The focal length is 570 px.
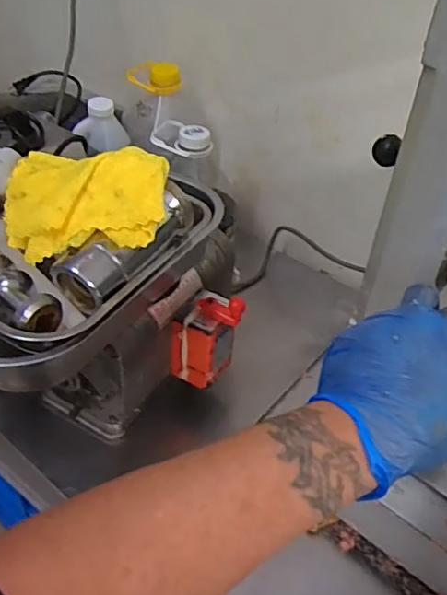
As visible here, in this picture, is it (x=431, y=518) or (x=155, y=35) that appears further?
(x=155, y=35)

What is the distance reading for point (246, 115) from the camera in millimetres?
1048

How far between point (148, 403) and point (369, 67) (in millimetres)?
618

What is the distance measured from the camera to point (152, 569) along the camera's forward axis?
11.81 inches

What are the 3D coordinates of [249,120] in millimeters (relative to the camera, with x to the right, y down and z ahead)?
(48, -331, 1048)

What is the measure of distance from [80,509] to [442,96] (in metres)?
0.365

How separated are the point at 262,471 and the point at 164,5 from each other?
3.205 ft

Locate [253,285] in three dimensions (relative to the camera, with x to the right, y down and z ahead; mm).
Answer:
(56, -24, 1054)

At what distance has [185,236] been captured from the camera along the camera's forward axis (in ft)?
2.189

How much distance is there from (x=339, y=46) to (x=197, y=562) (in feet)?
2.677

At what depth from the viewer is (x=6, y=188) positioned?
0.626 metres

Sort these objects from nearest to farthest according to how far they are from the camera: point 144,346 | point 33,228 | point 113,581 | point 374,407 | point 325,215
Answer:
point 113,581
point 374,407
point 33,228
point 144,346
point 325,215

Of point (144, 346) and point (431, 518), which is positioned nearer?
point (431, 518)

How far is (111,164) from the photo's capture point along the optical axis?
0.616 m

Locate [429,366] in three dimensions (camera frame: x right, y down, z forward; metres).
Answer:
(0.123, 0.041, 0.342)

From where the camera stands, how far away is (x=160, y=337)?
2.460ft

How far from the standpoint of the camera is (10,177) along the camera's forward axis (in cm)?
62.5

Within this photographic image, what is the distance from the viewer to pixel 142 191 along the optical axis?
0.599 meters

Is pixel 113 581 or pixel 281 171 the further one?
pixel 281 171

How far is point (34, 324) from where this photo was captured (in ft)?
1.779

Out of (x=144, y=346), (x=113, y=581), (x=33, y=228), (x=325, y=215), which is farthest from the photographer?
(x=325, y=215)

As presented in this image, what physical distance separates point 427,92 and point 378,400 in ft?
0.773

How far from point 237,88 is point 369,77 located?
263mm
